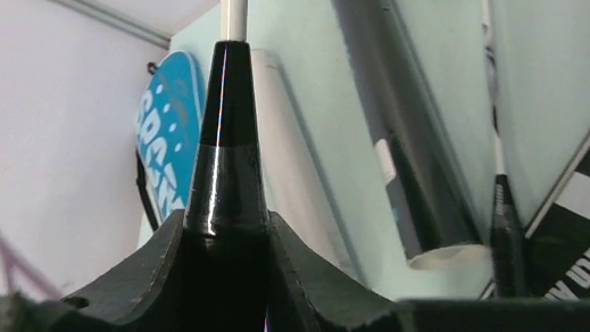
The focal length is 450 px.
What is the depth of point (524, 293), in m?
0.336
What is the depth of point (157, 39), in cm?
108.0
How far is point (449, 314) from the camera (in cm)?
3.3
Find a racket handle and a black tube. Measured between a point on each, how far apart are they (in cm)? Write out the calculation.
Racket handle: pixel (507, 240), depth ~ 35.1 cm
Black tube: pixel (439, 235), depth ~ 37.1 cm
Offset across the image ~ 4.6 cm
Depth offset = 37.1 - 35.1 = 2.0 cm
Straight-line distance = sqrt(offset across the image**2 + depth offset**2) = sqrt(4.6**2 + 2.0**2) = 5.0 cm
